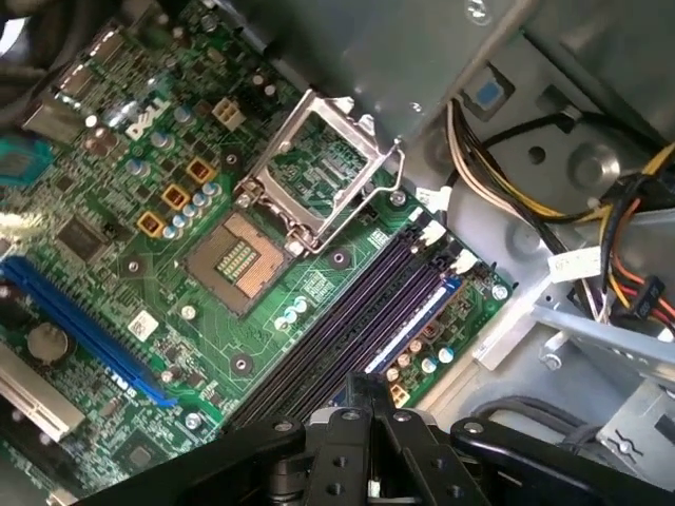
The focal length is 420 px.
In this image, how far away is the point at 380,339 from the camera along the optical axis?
212 millimetres

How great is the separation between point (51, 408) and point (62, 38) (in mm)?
168

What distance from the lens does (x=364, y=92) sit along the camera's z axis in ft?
0.57

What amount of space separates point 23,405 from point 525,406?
256 mm

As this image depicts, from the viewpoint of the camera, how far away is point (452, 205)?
22.7 cm

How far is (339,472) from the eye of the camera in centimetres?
8.3

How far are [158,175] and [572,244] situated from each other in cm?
22.1

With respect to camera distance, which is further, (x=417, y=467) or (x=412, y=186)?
(x=412, y=186)

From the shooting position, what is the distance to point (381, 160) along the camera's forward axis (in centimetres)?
18.8

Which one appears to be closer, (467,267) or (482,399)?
(467,267)

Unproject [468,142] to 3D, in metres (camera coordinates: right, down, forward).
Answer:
(0.065, -0.057, 0.206)

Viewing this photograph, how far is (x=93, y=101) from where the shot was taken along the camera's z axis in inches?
8.38

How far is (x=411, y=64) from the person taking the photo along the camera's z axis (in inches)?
4.97

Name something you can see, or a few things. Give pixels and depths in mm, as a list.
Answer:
- processor socket [242, 257]: 215 mm

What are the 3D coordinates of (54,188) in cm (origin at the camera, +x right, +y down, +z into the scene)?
(-14.7, -3.6, 21.4)

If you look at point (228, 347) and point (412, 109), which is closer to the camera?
point (412, 109)

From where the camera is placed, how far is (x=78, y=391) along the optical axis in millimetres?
216

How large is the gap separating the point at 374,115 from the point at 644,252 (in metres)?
0.14
